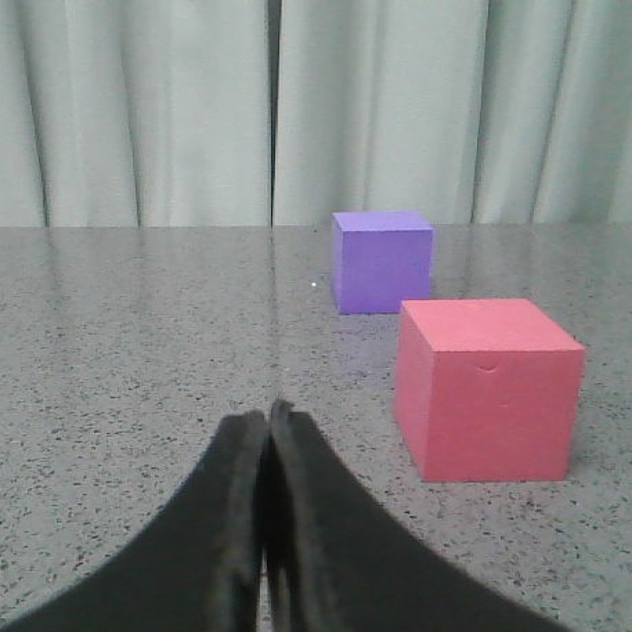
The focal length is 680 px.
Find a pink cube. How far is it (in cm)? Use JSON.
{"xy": [490, 372], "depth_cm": 26.7}
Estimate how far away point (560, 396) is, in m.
0.271
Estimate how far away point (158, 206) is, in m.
0.722
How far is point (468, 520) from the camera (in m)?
0.260
